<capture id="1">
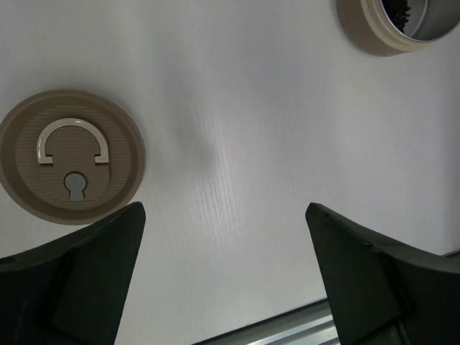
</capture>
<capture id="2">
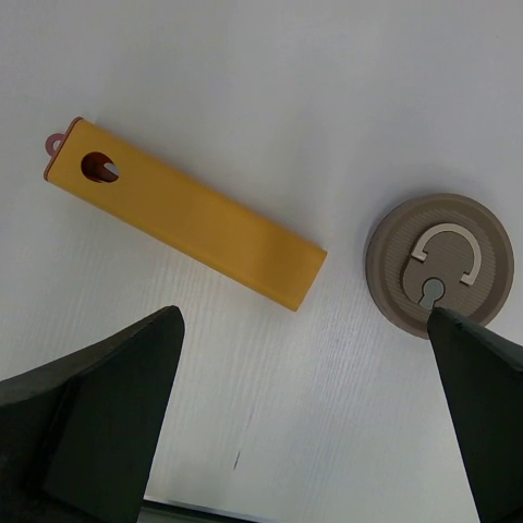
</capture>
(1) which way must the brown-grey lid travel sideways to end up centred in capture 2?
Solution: left
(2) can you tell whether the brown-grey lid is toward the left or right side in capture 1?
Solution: left
